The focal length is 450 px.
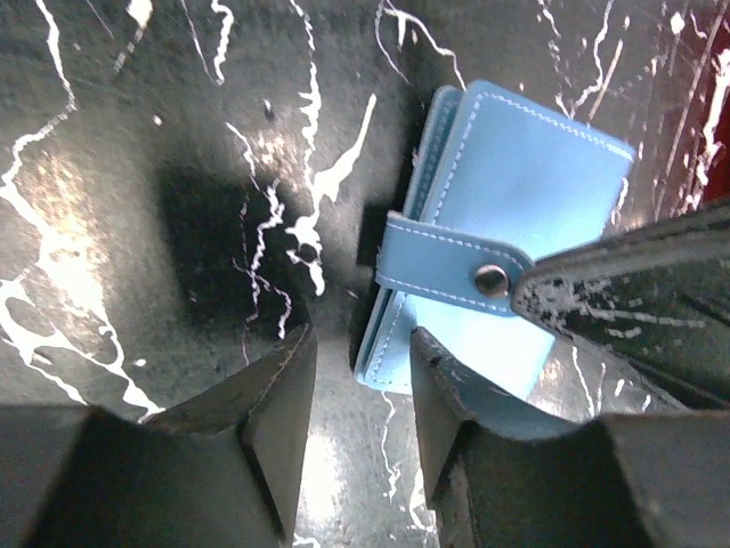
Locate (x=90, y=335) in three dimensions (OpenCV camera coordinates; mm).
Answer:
(-79, 16, 126)

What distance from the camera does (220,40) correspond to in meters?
0.12

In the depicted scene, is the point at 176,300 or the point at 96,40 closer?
the point at 96,40

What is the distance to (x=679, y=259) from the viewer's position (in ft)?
0.27

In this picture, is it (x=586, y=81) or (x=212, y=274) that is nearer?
(x=212, y=274)

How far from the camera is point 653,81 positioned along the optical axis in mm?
174

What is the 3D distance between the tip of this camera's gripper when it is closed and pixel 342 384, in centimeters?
2.5

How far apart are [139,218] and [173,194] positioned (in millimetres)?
11

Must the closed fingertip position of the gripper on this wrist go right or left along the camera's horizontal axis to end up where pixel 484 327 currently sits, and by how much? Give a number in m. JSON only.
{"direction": "right", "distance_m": 0.043}

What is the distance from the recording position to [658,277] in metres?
0.09

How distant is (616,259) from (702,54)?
150 millimetres

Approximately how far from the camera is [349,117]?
13.5cm

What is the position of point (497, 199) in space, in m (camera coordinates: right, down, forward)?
(0.041, -0.025, 0.138)

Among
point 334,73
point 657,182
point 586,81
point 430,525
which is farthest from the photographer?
point 657,182

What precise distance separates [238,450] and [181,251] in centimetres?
8.2

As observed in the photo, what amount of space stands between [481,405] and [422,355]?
3.5cm

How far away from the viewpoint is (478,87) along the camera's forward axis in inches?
4.97

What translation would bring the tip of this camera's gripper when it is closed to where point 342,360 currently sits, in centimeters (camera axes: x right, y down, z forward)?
(-0.7, 1.0, 1.1)

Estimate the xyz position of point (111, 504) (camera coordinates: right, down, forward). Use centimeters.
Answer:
(-2.1, 1.9, 3.6)

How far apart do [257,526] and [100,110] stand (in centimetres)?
10.4

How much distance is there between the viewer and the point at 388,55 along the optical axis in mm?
133

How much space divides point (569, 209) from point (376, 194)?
6.4 cm

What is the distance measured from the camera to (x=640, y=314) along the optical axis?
9.2cm

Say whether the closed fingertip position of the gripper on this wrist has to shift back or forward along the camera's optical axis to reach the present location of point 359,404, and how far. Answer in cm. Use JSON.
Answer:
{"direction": "forward", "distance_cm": 2.1}

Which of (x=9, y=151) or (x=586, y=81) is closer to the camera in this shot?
(x=9, y=151)

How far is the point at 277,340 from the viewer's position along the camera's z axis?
14.9 cm

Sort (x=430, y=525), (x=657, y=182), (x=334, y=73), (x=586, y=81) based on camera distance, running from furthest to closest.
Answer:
1. (x=657, y=182)
2. (x=586, y=81)
3. (x=334, y=73)
4. (x=430, y=525)
